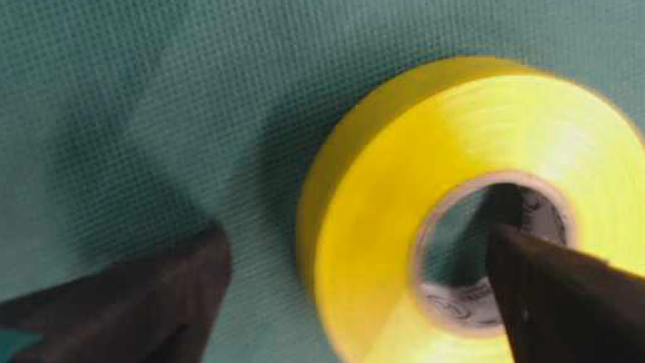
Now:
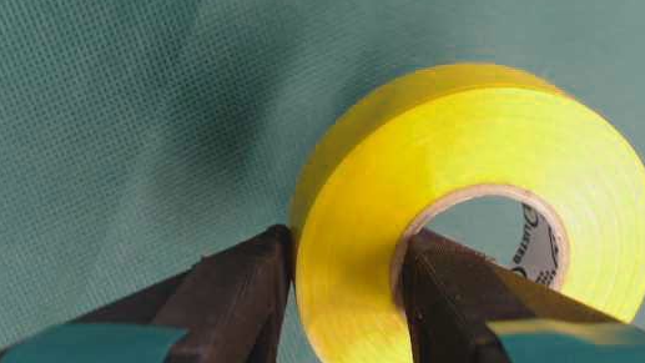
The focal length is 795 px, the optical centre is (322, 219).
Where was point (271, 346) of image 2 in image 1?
on the gripper
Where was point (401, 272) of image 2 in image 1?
moved
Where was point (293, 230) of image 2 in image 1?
moved
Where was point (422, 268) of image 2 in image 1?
on the gripper
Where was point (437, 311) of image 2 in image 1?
on the gripper
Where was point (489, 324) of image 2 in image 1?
on the gripper
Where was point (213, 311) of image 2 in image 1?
on the gripper
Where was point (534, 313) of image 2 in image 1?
on the gripper
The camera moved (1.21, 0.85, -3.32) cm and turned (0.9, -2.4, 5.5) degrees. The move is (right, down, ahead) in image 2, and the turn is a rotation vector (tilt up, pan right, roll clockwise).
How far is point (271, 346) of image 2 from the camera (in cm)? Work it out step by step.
Match in image 1: it moves with the camera, so can't triangulate
Estimated depth ≈ 13.9 cm
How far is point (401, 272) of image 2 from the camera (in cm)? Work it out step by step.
Match in image 1: it moved, so can't triangulate
Estimated depth ≈ 14.3 cm
